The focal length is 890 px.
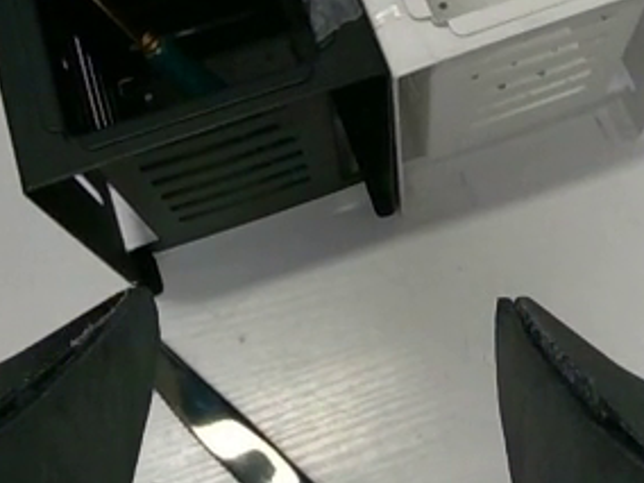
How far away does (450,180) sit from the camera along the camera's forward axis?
37.3cm

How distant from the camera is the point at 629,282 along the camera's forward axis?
0.354m

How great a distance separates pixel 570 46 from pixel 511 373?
0.181 meters

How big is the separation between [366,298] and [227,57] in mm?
115

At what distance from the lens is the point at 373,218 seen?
0.371m

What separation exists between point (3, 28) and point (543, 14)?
0.157 metres

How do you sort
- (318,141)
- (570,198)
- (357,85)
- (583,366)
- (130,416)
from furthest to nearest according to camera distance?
(570,198) → (318,141) → (357,85) → (130,416) → (583,366)

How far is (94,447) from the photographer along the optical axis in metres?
0.121

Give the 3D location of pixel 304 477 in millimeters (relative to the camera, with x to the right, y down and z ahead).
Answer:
(-6, 90, 343)

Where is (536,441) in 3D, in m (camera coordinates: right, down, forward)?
(0.029, 0.027, 0.121)

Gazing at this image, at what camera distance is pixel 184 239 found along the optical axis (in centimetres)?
36.5

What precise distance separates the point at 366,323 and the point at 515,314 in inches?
8.62

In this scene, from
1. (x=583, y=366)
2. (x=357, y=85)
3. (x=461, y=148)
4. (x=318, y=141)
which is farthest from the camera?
(x=461, y=148)

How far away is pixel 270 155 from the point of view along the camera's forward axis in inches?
11.80

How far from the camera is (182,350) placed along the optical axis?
363 mm

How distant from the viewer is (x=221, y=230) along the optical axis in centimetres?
36.8

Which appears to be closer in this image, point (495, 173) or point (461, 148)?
point (461, 148)

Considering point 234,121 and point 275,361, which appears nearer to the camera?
point 234,121

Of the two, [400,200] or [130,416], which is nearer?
[130,416]

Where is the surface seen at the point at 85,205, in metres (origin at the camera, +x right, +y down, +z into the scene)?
(-0.078, -0.012, 0.295)

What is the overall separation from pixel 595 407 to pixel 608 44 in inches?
9.06

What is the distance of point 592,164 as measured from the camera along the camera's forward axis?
14.52 inches

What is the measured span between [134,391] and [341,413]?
0.216m
